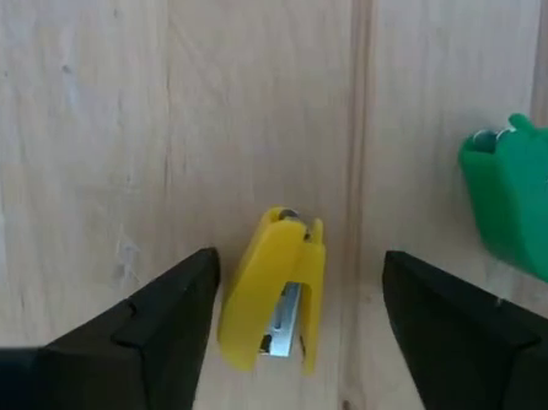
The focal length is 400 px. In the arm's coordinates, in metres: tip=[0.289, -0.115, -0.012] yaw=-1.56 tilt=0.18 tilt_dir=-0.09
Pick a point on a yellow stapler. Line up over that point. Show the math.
Yellow stapler: at (277, 290)
Where the gripper would land: (294, 262)
Gap right in the picture ≈ -0.006 m
Gap up in the picture ≈ -0.001 m
Picture right, in the arm's axes = (cos(yaw), sin(yaw)) = (cos(-1.56), sin(-1.56)) = (0.011, -1.000)
Picture up, in the arm's axes = (-sin(yaw), cos(yaw)) = (1.000, 0.011)
Move = gap right * picture right + gap up * picture up = -0.006 * (0.011, -1.000) + (-0.001) * (1.000, 0.011) = (-0.001, 0.006) m
Goal = tip + move = (0.289, -0.115) + (-0.001, 0.006) = (0.288, -0.109) m
Distance to move = sqrt((-0.001)^2 + 0.006^2) = 0.006 m
Lined up already (within 0.02 m)? 0.006 < 0.02, so yes
